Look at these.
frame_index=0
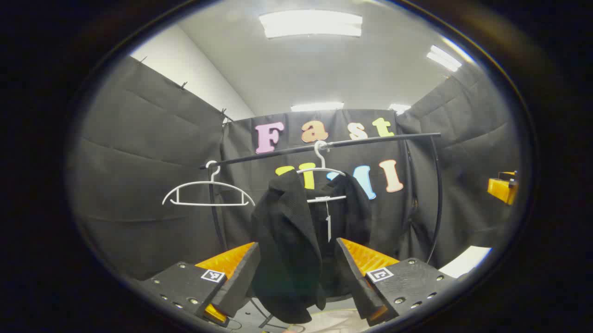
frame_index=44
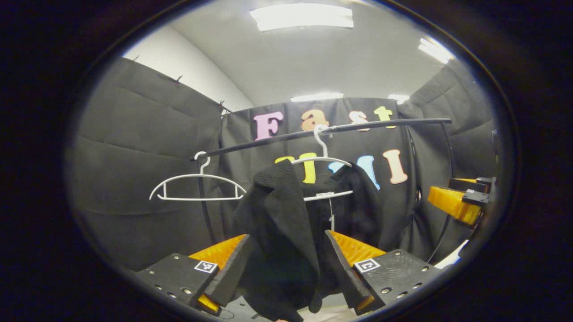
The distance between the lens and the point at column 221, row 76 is 1832 mm.
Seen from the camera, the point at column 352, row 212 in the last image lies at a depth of 340 mm.
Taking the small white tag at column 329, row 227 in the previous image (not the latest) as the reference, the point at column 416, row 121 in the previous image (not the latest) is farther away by 654 mm.
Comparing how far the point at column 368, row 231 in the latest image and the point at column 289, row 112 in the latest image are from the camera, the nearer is the point at column 368, row 231 in the latest image.
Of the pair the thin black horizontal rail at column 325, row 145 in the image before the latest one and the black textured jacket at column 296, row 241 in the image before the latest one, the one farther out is the thin black horizontal rail.
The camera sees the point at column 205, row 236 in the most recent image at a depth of 813 mm.
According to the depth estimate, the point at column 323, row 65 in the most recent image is 1816 mm from the camera.
